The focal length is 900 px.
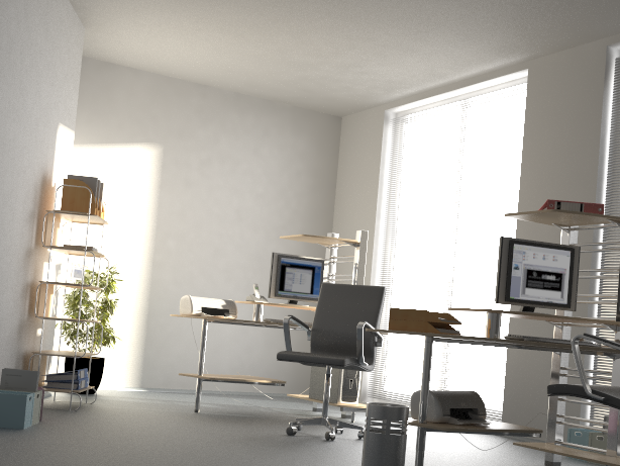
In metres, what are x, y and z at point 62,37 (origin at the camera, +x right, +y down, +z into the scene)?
(-1.82, -1.42, 6.73)

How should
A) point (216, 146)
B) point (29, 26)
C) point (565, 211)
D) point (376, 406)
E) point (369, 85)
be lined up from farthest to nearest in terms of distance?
point (216, 146) > point (369, 85) > point (29, 26) > point (565, 211) > point (376, 406)

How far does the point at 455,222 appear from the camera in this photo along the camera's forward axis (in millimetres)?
7845

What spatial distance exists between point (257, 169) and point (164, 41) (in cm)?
188

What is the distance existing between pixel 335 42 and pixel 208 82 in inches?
75.8

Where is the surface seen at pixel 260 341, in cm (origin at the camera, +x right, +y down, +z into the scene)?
(-50, 109, 901)

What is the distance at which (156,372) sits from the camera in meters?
8.45

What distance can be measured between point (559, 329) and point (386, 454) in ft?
5.74

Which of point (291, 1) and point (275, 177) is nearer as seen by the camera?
point (291, 1)

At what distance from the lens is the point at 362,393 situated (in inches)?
341

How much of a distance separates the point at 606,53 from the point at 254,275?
13.3 feet

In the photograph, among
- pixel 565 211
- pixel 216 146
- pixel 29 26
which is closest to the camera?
pixel 565 211

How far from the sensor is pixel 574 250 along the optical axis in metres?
5.11

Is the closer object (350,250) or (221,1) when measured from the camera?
(221,1)

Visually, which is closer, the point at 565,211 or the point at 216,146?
the point at 565,211

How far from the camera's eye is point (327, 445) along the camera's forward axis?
5.45m

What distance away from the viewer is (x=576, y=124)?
21.9 feet

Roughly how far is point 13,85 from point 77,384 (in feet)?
6.98

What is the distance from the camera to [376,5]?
636 cm

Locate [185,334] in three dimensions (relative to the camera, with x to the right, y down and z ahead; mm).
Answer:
(-1200, 975, 8612)

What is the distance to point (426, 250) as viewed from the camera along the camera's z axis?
836cm

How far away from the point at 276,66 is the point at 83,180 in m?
2.24

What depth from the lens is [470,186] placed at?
793 centimetres
